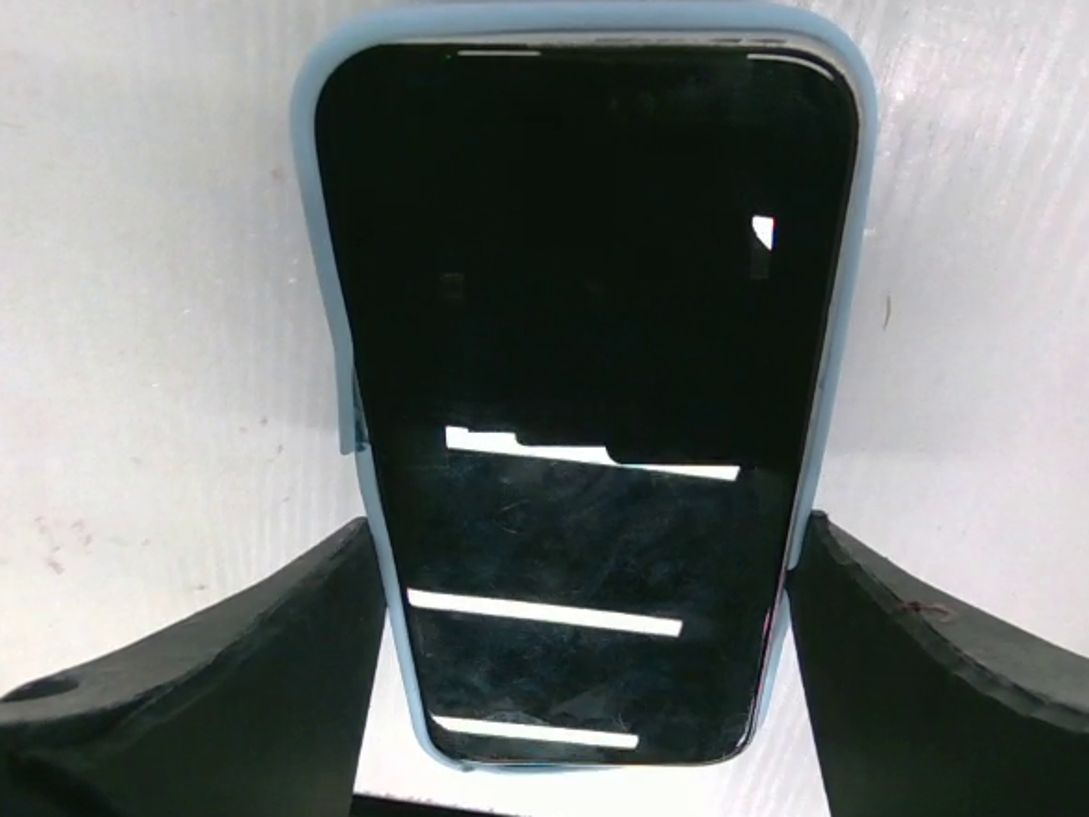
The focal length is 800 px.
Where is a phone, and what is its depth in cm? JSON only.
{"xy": [584, 166], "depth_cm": 10.9}
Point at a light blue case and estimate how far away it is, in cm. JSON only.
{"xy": [727, 26], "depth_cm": 11.2}
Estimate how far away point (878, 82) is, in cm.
13.8
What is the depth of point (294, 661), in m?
0.097
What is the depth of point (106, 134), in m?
0.147
